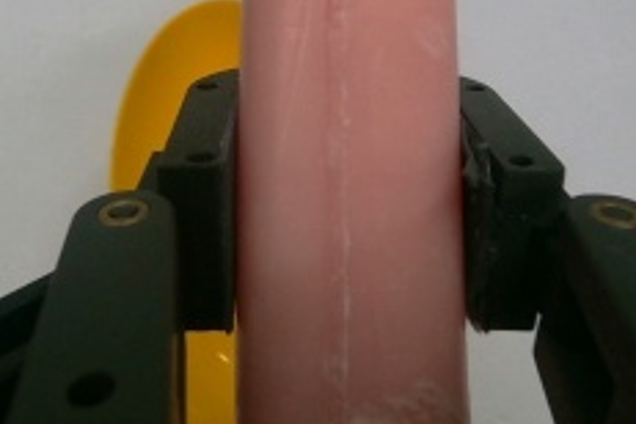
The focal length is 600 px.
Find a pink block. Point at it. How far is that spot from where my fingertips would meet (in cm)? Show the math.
Where the fingertips would meet: at (324, 109), depth ~ 10.8 cm
Pink block: at (351, 375), depth ~ 6.4 cm
Ahead = object depth - fingertip depth = 6.4 - 10.8 = -4.4 cm
Right of the fingertips ~ 0.1 cm
Down from the fingertips ~ 3.0 cm
Total distance = sqrt(ahead**2 + right**2 + down**2) = sqrt((-4.4)**2 + 0.1**2 + 3.0**2) = 5.3 cm
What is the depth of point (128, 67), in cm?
22.1
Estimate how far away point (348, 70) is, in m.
0.069
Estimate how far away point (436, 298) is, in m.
0.068
